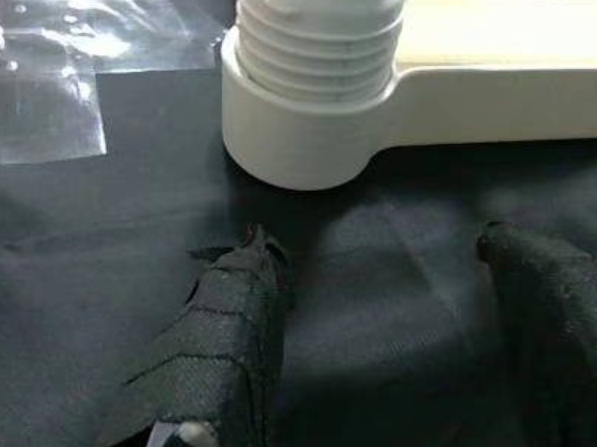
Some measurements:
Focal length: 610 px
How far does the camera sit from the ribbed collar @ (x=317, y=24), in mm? About 140 mm.
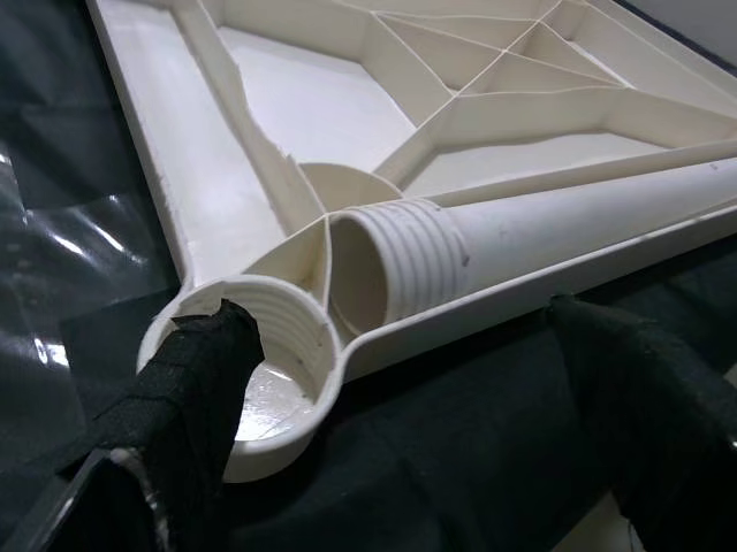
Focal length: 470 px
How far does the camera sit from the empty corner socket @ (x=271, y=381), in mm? About 146 mm.
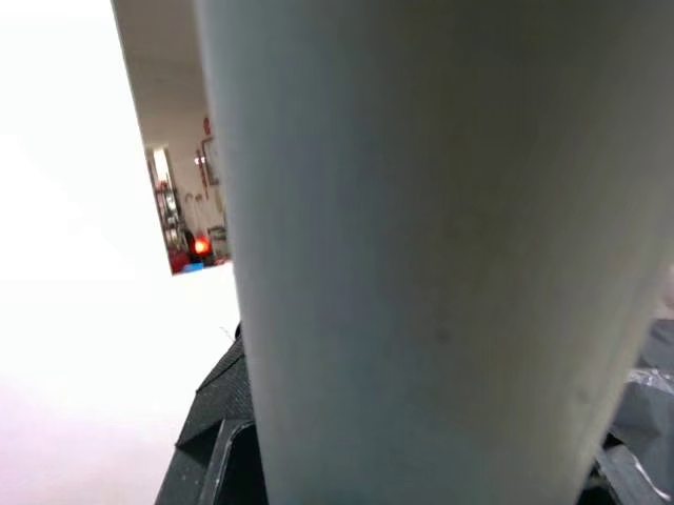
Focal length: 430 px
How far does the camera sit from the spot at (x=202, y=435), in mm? About 66 mm.
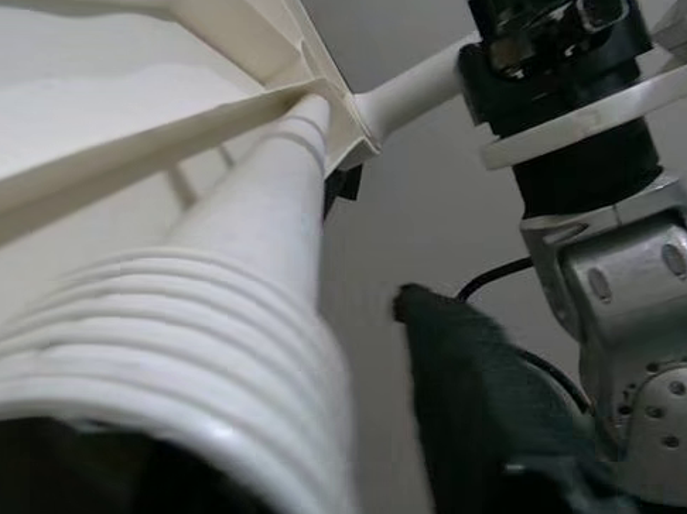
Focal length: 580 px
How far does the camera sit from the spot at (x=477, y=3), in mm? About 208 mm.
